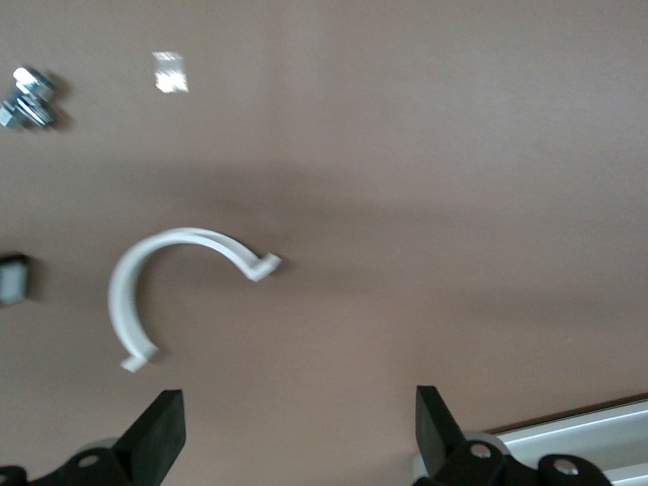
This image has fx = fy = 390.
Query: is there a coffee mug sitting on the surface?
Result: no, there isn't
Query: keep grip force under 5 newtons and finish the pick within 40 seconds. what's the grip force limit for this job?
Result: the grip force has to stay under 5 newtons.
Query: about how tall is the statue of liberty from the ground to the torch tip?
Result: about 93 metres
Query: Tell me how far into the scene the spot at (550, 411) sits, measured from the camera.
Result: 40.8 centimeters.
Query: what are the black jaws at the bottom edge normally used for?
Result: gripping and picking things up
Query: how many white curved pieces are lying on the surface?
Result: just one
Query: What's the distance from my viewpoint to the white C-shaped clip @ (123, 291)?
Result: 38.8 centimeters.
